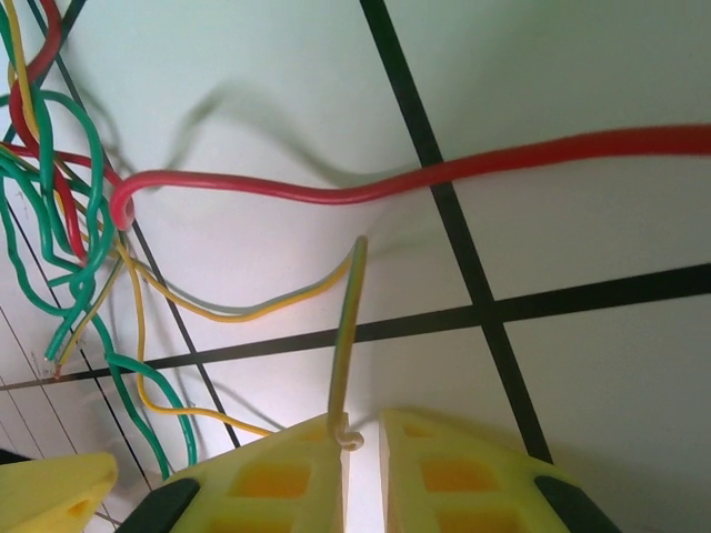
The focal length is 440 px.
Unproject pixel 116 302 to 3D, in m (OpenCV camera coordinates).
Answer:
(-0.088, 0.012, 0.160)

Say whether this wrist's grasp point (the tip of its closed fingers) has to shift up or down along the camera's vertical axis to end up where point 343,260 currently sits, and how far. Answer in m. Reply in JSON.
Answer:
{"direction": "up", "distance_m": 0.037}

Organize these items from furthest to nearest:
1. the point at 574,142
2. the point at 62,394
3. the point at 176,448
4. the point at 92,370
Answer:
the point at 62,394, the point at 92,370, the point at 176,448, the point at 574,142

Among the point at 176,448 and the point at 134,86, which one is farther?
the point at 176,448

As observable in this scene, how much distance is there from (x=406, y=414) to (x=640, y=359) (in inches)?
1.65

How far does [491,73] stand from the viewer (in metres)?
0.060

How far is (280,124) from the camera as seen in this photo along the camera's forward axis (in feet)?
0.282

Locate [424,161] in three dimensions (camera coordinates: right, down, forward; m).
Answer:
(0.011, -0.018, 0.071)

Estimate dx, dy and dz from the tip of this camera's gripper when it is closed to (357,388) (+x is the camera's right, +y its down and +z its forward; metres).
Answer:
(-0.002, -0.008, 0.006)

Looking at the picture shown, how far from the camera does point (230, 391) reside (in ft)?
0.437

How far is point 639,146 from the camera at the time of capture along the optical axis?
5.3cm

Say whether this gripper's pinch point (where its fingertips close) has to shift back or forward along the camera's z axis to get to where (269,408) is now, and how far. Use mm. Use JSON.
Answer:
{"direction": "forward", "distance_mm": 31}

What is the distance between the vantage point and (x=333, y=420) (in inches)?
3.30

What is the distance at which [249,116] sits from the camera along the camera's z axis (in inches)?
3.54

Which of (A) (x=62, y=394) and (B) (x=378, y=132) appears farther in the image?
(A) (x=62, y=394)

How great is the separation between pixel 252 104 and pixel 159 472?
17.8 cm

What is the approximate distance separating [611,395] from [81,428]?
27.7 centimetres

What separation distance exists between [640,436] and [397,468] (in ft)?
0.121

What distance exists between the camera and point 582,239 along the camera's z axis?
6.1cm

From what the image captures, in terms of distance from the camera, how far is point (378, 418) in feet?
0.321

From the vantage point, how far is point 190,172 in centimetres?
10.2

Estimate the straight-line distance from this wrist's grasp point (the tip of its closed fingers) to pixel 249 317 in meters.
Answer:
0.042

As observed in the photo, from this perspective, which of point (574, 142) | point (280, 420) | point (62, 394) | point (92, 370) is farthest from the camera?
point (62, 394)

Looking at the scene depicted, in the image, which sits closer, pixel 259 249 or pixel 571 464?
pixel 571 464

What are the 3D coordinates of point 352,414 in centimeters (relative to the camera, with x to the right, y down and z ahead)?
(-0.1, 3.4, 10.3)

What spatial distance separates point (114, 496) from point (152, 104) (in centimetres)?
24.8
